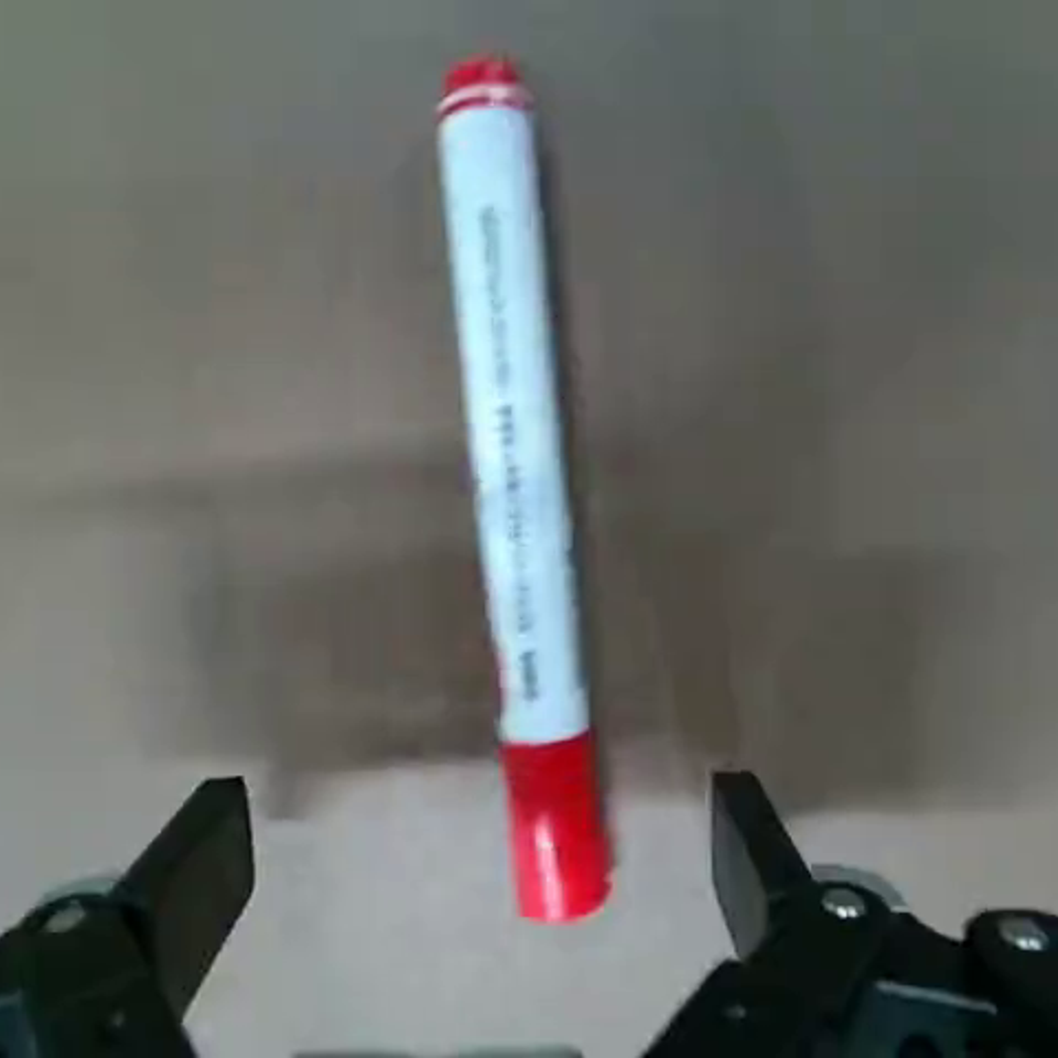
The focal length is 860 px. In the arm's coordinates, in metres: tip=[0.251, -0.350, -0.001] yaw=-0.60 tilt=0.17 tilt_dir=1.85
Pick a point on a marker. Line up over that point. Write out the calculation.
Marker: at (488, 109)
Going straight down, the gripper lands at: (485, 831)
Error right in the picture: about 0.006 m
Error up in the picture: about 0.123 m
Picture right, in the arm's axes = (cos(yaw), sin(yaw)) = (cos(-0.60), sin(-0.60)) = (0.825, -0.565)
Picture up, in the arm's axes = (-sin(yaw), cos(yaw)) = (0.565, 0.825)
Move = error right * picture right + error up * picture up = 0.006 * (0.825, -0.565) + 0.123 * (0.565, 0.825) = (0.074, 0.098) m
Goal = tip + move = (0.251, -0.350) + (0.074, 0.098) = (0.325, -0.252) m
Distance to move = sqrt(0.074^2 + 0.098^2) = 0.123 m
Lined up already (within 0.02 m)? 0.123 >= 0.02, so no
